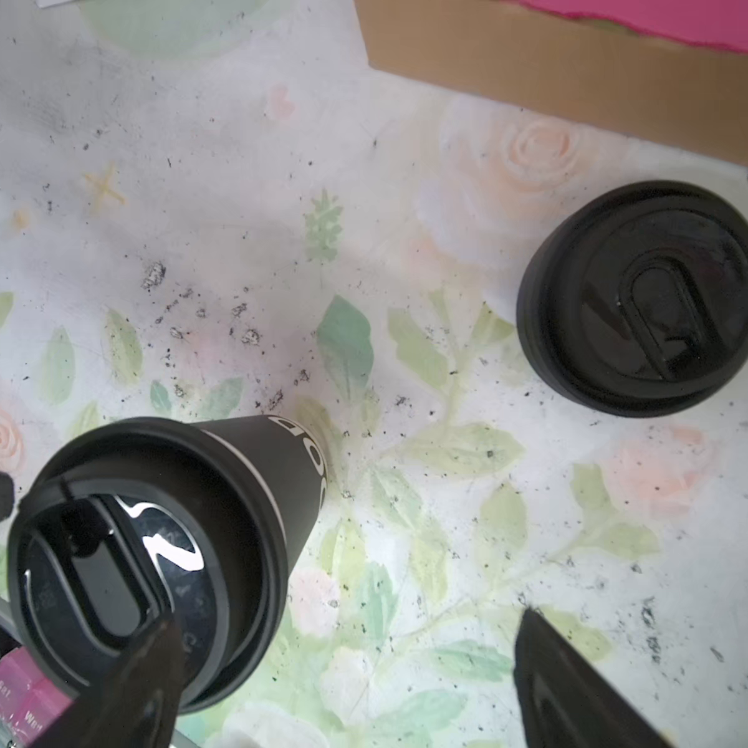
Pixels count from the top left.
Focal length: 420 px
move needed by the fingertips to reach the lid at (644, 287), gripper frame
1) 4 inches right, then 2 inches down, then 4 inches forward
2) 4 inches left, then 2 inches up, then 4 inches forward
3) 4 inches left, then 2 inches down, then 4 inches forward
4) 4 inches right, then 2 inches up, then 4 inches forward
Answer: 4
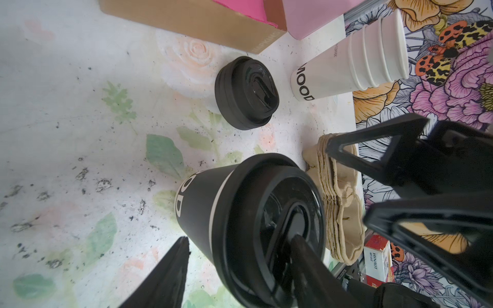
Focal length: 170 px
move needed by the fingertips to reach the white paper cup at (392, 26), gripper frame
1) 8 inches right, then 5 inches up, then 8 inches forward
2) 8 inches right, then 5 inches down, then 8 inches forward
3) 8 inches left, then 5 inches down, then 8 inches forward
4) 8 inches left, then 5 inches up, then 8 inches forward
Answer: 1
